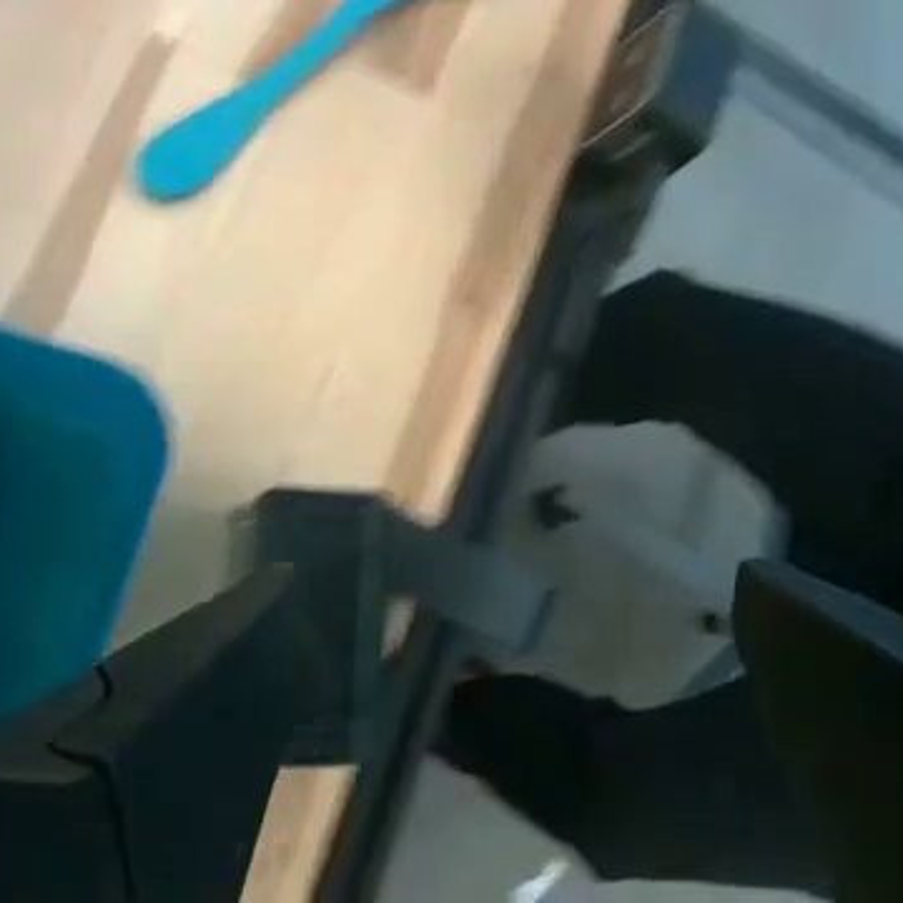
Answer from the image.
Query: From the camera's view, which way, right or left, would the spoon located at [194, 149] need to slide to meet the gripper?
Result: right
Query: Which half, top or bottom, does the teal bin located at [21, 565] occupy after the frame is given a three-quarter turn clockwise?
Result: bottom
